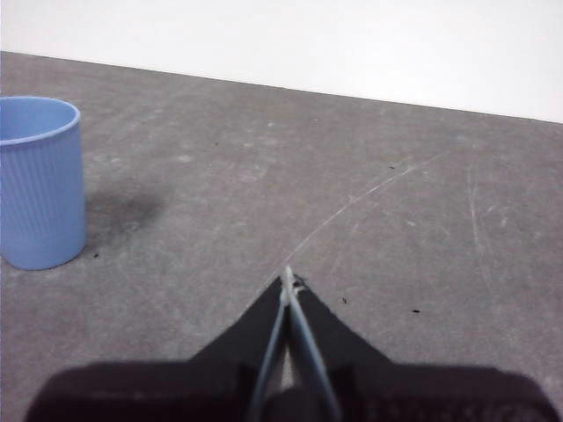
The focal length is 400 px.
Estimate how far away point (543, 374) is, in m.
0.254
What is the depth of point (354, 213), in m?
0.392
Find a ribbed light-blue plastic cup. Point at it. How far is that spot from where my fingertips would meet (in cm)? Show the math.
Where the fingertips would meet: at (288, 286), depth ≈ 13.4 cm
Ribbed light-blue plastic cup: at (41, 193), depth ≈ 25.5 cm
Ahead = object depth - fingertip depth = 25.5 - 13.4 = 12.1 cm
Right of the fingertips ≈ -15.8 cm
Down from the fingertips ≈ -3.6 cm
Distance = sqrt(ahead^2 + right^2 + down^2) = sqrt(12.1^2 + (-15.8)^2 + (-3.6)^2) = 20.2 cm
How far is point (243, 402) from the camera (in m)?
0.062
